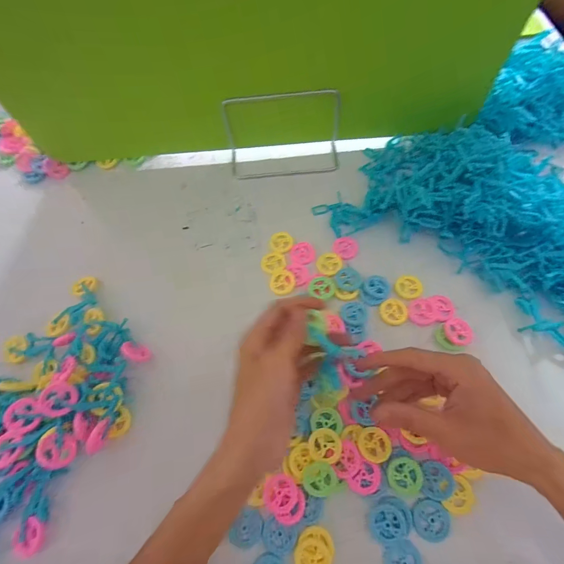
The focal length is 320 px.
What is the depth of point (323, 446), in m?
0.294
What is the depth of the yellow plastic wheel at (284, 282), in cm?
37.9
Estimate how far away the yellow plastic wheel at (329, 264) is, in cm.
38.8
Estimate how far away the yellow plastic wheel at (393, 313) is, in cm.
35.7
